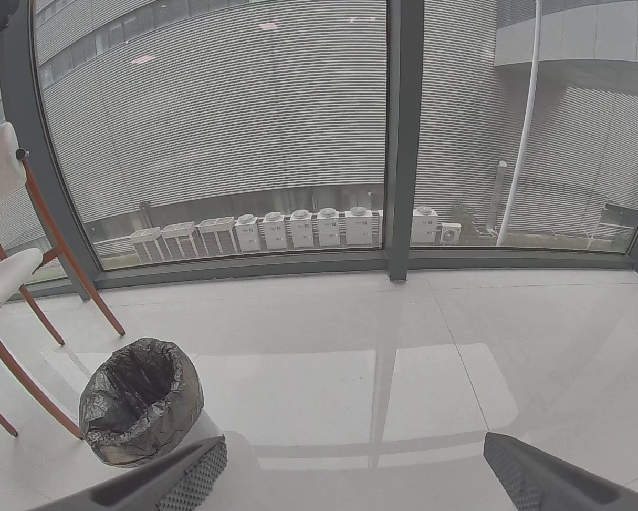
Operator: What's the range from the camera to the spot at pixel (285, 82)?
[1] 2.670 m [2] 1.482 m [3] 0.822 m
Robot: [3] 0.822 m
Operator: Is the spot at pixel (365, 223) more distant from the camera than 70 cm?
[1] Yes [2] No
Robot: [1] Yes
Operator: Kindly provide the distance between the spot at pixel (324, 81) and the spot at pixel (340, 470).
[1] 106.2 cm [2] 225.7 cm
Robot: [1] 106.2 cm
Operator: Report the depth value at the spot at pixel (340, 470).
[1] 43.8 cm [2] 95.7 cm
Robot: [1] 43.8 cm
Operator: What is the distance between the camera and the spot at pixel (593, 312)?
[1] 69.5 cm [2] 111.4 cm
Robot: [1] 69.5 cm
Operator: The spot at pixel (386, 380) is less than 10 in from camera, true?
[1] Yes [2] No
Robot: [2] No
